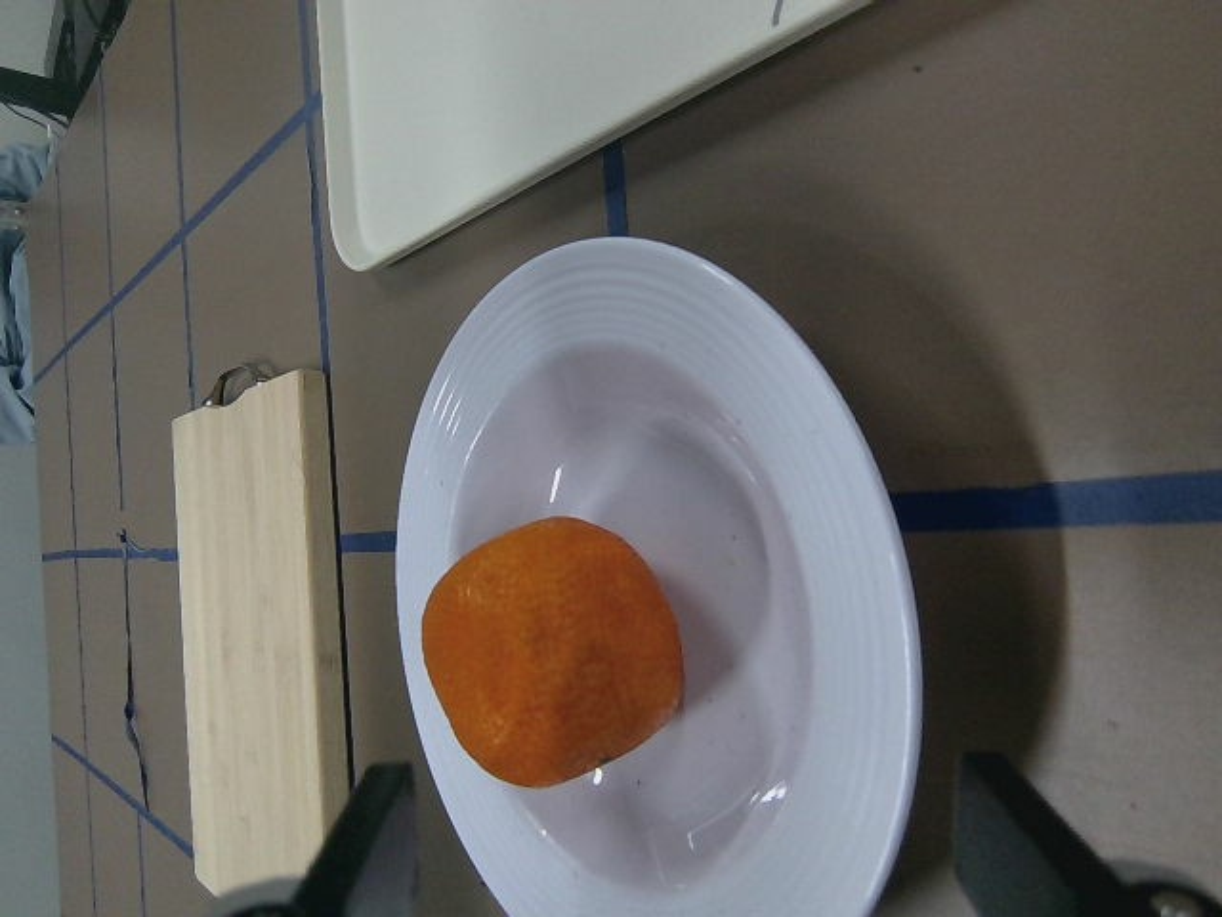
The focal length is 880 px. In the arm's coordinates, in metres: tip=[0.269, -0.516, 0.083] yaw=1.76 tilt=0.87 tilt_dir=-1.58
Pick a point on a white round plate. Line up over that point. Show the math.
White round plate: pixel (621, 390)
Where the gripper would land: (857, 731)
Offset right in the picture ≈ -0.082 m
Offset up in the picture ≈ 0.086 m
Picture right, in the arm's axes = (cos(yaw), sin(yaw)) = (cos(1.76), sin(1.76)) = (-0.188, 0.982)
Picture up, in the arm's axes = (-sin(yaw), cos(yaw)) = (-0.982, -0.188)
Move = offset right × picture right + offset up × picture up = -0.082 × (-0.188, 0.982) + 0.086 × (-0.982, -0.188) = (-0.069, -0.097) m
Target = tip + move = (0.269, -0.516) + (-0.069, -0.097) = (0.200, -0.613) m
Length of the move = √((-0.069)² + (-0.097)²) = 0.119 m
Lined up to begin with (within 0.02 m)? 0.119 ≥ 0.02, so no
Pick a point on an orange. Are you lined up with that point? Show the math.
Orange: pixel (554, 658)
Where the gripper would land: (857, 731)
Offset right in the picture ≈ -0.071 m
Offset up in the picture ≈ 0.013 m
Picture right, in the arm's axes = (cos(yaw), sin(yaw)) = (cos(1.76), sin(1.76)) = (-0.188, 0.982)
Picture up, in the arm's axes = (-sin(yaw), cos(yaw)) = (-0.982, -0.188)
Move = offset right × picture right + offset up × picture up = -0.071 × (-0.188, 0.982) + 0.013 × (-0.982, -0.188) = (0.001, -0.072) m
Target = tip + move = (0.269, -0.516) + (0.001, -0.072) = (0.270, -0.588) m
Length of the move = √(0.001² + (-0.072)²) = 0.072 m
Lined up (within 0.02 m)? 0.072 ≥ 0.02, so no
